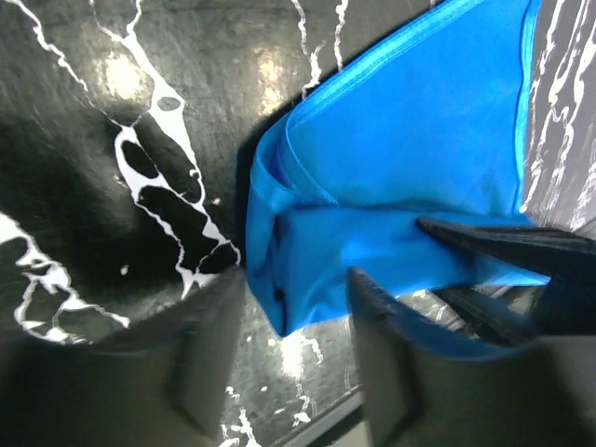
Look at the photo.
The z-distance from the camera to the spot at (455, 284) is 18.9 cm.
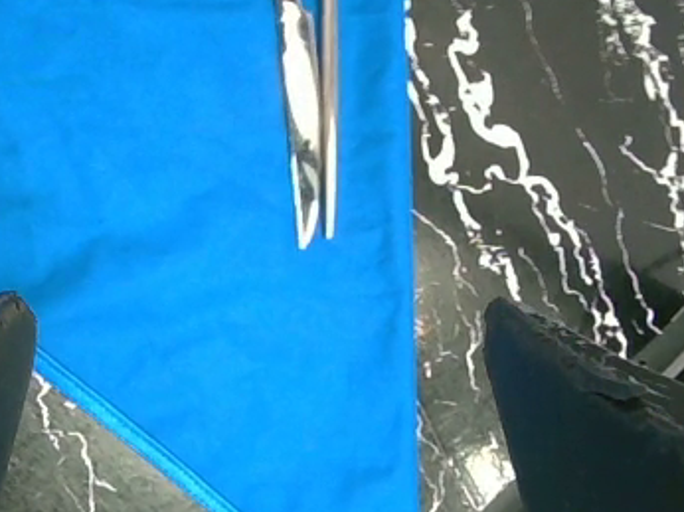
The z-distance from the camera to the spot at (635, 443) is 9.7 cm.
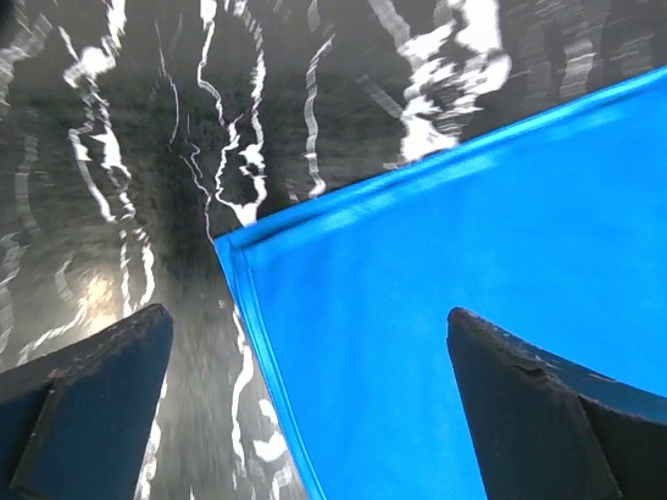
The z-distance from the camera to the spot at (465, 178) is 26.2 cm.
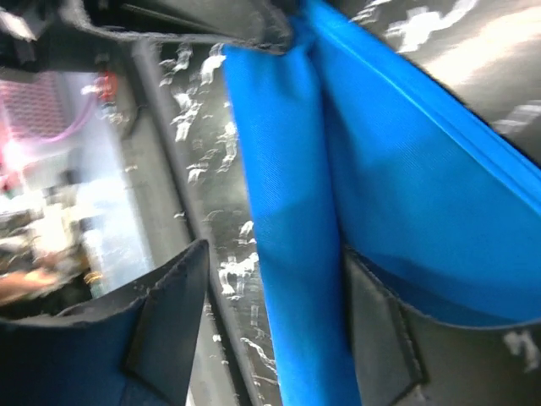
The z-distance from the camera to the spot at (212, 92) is 21.4 cm.
